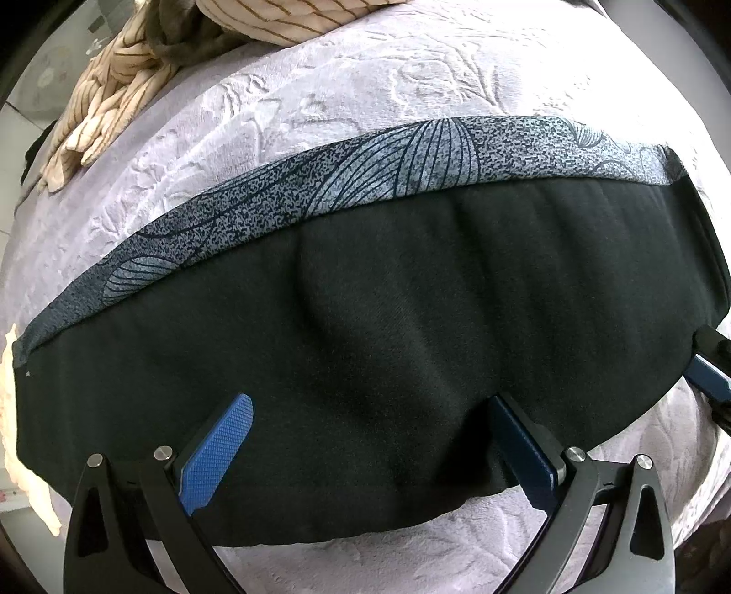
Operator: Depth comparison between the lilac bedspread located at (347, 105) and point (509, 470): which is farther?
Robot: the lilac bedspread located at (347, 105)
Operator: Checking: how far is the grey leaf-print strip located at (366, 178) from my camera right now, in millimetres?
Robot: 106 mm
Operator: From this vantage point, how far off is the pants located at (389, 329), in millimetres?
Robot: 101 mm
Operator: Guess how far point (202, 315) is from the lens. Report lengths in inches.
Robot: 4.5 in
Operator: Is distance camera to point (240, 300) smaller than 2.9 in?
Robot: no
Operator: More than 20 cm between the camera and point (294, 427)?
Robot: no
